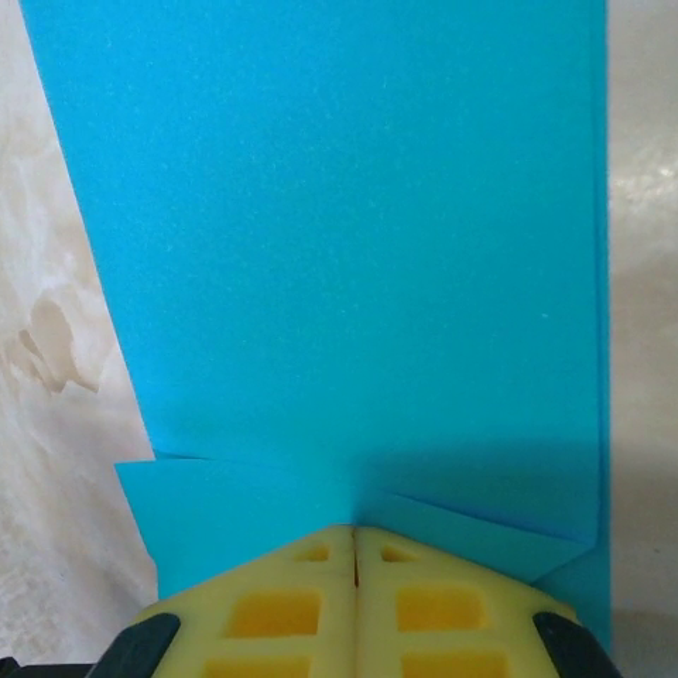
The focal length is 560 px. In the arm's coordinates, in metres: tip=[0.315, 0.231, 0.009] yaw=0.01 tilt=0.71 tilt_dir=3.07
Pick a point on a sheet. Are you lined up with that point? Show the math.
Sheet: pixel (351, 254)
Where the gripper would land if lowered straight down: (359, 550)
Error right in the picture ~ -0.001 m
Error up in the picture ~ 0.051 m
Picture right, in the arm's axes = (cos(yaw), sin(yaw)) = (cos(0.01), sin(0.01)) = (1.000, 0.010)
Picture up, in the arm's axes = (-sin(yaw), cos(yaw)) = (-0.010, 1.000)
Move = error right * picture right + error up * picture up = -0.001 * (1.000, 0.010) + 0.051 * (-0.010, 1.000) = (-0.002, 0.051) m
Target = tip + move = (0.315, 0.231) + (-0.002, 0.051) = (0.313, 0.282) m
Distance to move = sqrt((-0.002)**2 + 0.051**2) = 0.051 m
Lined up (within 0.02 m)? 0.051 >= 0.02, so no
